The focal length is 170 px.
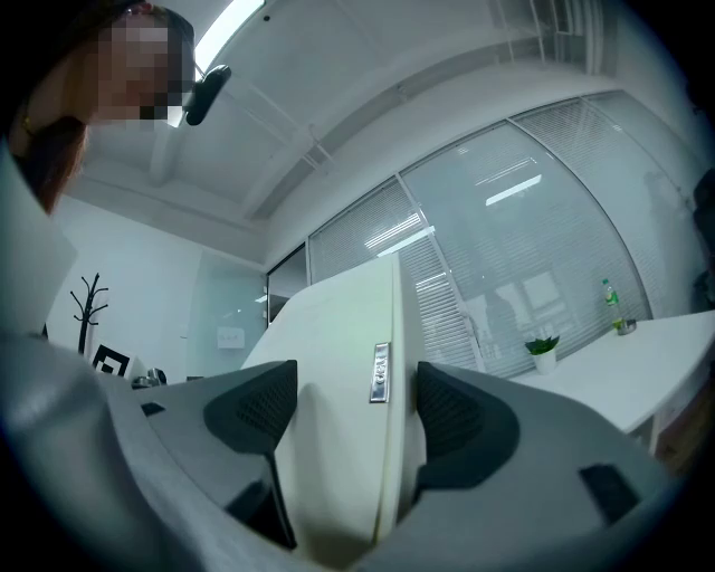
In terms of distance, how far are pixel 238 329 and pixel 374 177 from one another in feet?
6.056

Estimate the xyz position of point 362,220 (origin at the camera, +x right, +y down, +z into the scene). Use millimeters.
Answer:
(30, -480, 1263)

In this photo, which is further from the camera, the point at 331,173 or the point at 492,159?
the point at 331,173

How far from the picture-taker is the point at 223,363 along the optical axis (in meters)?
1.150

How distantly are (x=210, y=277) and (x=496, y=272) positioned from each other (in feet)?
7.208

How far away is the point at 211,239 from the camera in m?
1.641

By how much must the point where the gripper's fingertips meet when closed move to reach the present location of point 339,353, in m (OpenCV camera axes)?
(-0.006, -0.004, 0.003)

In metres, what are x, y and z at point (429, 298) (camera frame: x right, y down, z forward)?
(0.372, 0.086, 0.843)

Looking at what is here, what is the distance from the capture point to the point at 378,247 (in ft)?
3.666

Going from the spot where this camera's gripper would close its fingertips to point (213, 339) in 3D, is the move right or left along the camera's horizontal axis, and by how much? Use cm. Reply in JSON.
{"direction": "left", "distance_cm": 125.2}

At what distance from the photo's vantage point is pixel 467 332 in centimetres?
69.1

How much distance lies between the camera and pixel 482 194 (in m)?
0.754

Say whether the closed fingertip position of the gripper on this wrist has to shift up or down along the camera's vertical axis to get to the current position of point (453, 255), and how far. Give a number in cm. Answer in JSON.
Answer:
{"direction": "up", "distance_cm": 19.5}

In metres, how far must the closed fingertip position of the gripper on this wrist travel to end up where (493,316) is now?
0.821

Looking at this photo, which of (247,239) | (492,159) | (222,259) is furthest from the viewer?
(247,239)

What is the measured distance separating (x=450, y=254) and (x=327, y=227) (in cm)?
107.8

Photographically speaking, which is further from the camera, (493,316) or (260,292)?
(260,292)

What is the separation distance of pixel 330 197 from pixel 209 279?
1426 mm

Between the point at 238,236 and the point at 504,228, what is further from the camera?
the point at 238,236

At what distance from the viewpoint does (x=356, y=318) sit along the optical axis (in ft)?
0.405

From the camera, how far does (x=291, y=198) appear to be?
6.757 feet

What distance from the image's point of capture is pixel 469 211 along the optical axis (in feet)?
2.585

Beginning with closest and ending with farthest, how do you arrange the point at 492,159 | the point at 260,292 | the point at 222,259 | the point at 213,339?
the point at 492,159 < the point at 213,339 < the point at 222,259 < the point at 260,292

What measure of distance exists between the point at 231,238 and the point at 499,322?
8.941 feet

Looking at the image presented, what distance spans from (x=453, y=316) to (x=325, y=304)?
789 millimetres

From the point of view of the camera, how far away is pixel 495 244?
685 millimetres

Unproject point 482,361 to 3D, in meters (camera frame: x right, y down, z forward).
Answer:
(0.552, 0.354, 0.614)
